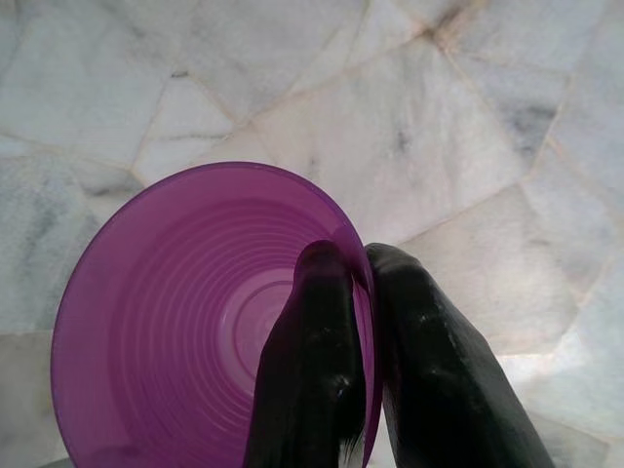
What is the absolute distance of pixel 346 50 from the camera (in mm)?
722

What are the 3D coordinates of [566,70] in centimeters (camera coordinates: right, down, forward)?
(45.4, -27.9, 68.7)

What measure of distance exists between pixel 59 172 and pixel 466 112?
764 mm

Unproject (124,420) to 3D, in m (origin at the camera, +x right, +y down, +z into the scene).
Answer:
(-0.051, 0.053, 0.106)

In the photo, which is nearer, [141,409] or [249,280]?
[141,409]

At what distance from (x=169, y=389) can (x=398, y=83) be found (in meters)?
0.687

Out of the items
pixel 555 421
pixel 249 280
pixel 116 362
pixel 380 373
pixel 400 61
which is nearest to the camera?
pixel 380 373

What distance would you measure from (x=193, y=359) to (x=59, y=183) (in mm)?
756

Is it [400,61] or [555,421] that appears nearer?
[555,421]

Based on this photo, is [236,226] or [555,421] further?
[555,421]

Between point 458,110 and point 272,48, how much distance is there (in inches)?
14.21

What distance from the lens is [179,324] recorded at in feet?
0.448

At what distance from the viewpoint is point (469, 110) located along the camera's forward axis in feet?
2.245

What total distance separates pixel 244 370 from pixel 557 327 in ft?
2.078

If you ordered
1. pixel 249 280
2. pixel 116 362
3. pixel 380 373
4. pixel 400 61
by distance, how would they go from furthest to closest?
pixel 400 61, pixel 249 280, pixel 116 362, pixel 380 373

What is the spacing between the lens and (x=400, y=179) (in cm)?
67.0

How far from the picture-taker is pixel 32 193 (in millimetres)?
741

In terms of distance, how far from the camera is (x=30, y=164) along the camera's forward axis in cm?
76.2

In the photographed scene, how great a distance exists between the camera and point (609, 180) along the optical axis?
648mm

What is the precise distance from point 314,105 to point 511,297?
1.527 feet

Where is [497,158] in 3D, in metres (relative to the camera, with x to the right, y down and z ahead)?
(0.320, -0.120, 0.666)

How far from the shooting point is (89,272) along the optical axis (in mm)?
104

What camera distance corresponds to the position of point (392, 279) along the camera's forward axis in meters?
0.074
